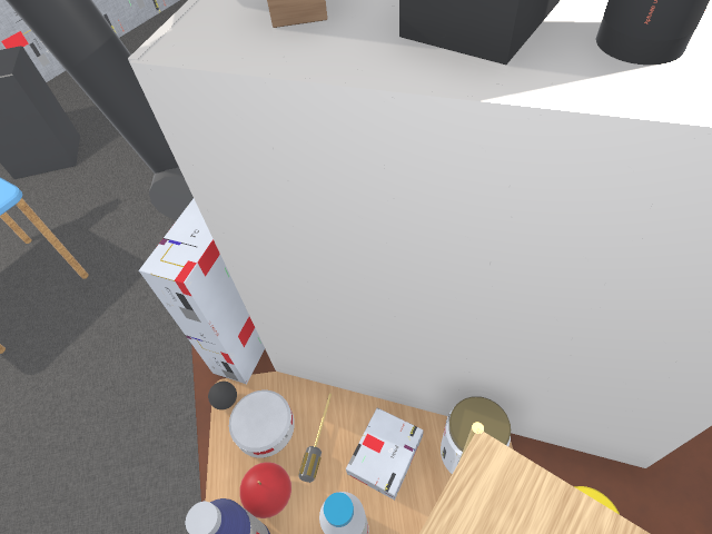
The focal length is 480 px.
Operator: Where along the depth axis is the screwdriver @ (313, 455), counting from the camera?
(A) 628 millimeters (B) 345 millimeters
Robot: A
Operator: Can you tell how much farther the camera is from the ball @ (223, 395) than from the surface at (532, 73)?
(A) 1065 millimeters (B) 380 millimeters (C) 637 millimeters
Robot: B
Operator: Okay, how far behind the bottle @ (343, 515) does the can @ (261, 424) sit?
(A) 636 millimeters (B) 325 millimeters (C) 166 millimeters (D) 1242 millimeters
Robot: C
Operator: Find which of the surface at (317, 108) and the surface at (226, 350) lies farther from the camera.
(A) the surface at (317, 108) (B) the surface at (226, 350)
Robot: B
